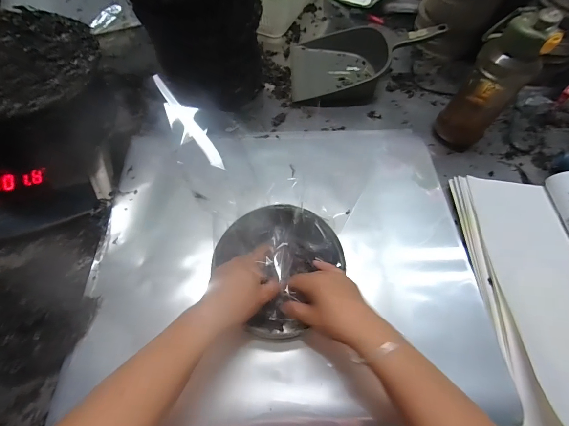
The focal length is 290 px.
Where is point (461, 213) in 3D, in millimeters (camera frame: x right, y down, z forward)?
(317, 1, 517)

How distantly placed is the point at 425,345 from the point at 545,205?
364 millimetres

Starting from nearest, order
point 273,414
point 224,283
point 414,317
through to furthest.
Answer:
1. point 224,283
2. point 273,414
3. point 414,317

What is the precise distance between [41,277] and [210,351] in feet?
0.94

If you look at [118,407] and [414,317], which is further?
[414,317]

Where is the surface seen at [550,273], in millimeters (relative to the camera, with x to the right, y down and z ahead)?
(475, 108, 516)

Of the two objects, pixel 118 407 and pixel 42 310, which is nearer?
pixel 118 407

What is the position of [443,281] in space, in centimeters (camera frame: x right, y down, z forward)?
(25.4, 10.9, 46.0)

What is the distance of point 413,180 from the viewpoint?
1.836ft

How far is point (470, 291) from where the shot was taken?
17.36 inches

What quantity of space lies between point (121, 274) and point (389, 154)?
0.54 m

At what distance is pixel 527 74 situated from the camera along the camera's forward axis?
1.561 ft

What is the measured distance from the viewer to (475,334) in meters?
0.42

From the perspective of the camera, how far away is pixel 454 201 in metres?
0.53

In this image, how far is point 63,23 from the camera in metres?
0.41

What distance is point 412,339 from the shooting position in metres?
0.46

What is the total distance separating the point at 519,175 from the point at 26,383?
0.89 m

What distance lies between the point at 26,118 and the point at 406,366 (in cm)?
51.9

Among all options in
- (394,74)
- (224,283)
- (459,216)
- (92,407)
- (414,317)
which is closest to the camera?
(92,407)

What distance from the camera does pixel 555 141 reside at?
62.3 cm

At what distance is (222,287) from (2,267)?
382 mm

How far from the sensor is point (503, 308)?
1.422 feet

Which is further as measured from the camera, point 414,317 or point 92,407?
point 414,317
